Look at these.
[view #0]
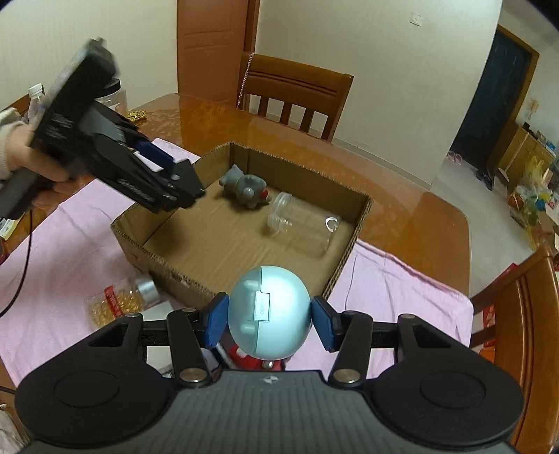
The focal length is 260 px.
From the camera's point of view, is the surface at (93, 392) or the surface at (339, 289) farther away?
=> surface at (339, 289)
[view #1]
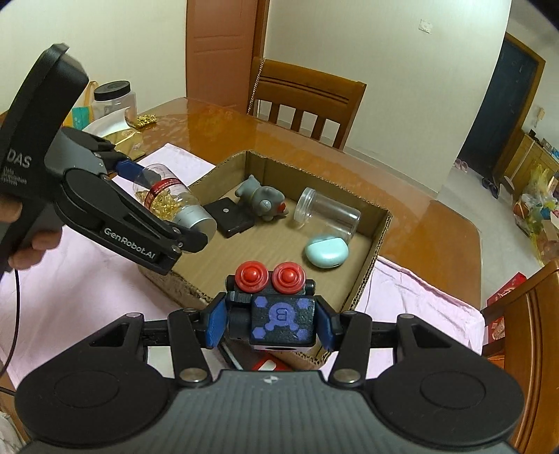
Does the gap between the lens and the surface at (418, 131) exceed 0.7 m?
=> Yes
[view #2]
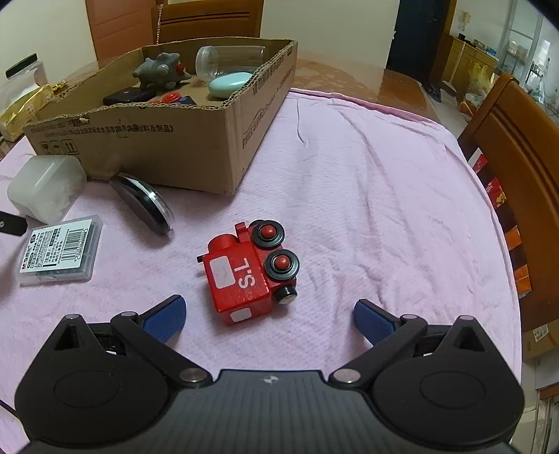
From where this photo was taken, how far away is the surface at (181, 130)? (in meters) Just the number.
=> 0.15
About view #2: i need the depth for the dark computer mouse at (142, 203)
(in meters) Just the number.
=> 0.15
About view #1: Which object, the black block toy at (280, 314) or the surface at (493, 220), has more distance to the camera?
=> surface at (493, 220)
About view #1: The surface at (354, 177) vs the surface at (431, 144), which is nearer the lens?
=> surface at (354, 177)
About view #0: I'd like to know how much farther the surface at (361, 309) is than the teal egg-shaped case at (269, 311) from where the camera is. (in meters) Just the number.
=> 0.20
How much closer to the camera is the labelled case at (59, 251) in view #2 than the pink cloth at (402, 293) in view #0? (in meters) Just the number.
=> 0.18
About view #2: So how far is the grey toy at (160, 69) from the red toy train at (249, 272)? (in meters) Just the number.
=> 0.29
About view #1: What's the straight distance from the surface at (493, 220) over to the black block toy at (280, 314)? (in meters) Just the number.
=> 2.79
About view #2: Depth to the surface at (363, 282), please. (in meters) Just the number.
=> 0.16
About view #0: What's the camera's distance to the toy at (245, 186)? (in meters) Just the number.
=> 0.36
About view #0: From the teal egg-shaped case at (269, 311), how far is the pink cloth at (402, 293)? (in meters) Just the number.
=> 0.29
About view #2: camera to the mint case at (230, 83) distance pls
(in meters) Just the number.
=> 0.25
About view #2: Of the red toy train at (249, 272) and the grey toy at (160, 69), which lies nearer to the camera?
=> red toy train
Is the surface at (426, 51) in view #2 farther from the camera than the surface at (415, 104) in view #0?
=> Yes
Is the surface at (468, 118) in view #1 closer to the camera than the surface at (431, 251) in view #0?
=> No
